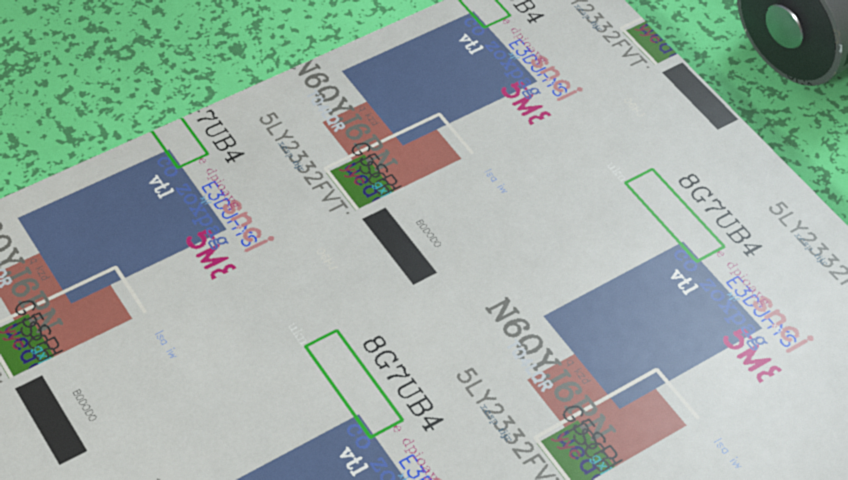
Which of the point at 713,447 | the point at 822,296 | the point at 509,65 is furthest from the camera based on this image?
the point at 509,65

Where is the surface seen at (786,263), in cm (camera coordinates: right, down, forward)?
(7.8, 0.5, 37.2)

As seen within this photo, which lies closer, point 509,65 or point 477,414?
point 477,414

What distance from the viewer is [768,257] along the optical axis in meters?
0.373

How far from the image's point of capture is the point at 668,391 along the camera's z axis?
1.154 ft

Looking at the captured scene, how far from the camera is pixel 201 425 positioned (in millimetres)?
346

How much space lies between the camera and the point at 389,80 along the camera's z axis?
40.3cm

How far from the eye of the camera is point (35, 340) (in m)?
0.357

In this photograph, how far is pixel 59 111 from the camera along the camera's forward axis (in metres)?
0.411

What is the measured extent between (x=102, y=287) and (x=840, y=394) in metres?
0.155

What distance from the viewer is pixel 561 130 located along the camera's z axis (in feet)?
1.293

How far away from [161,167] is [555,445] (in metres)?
0.111

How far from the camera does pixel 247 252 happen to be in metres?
0.372

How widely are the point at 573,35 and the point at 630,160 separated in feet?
0.132

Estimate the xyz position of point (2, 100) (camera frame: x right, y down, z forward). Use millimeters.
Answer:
(-101, -33, 413)

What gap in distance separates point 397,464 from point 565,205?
0.075 meters

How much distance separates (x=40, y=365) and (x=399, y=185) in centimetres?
8.8

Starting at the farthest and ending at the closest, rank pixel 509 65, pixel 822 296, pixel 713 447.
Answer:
pixel 509 65, pixel 822 296, pixel 713 447

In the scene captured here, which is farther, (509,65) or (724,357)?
(509,65)

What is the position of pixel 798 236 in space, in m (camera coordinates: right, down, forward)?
(0.082, -0.001, 0.376)

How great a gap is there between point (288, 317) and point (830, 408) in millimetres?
113

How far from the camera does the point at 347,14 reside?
1.417 ft
